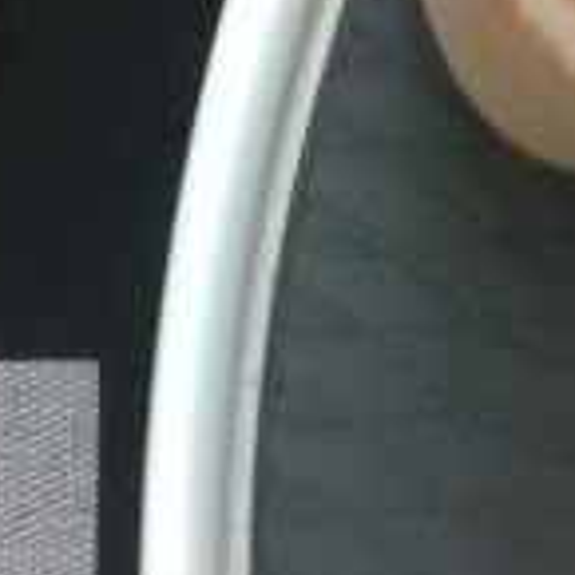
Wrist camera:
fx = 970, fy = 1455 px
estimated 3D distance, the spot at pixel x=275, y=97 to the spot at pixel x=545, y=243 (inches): 1.8
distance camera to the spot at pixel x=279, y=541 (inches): 6.3
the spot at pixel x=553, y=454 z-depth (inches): 6.1
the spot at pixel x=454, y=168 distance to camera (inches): 6.2
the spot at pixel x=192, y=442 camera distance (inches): 6.1
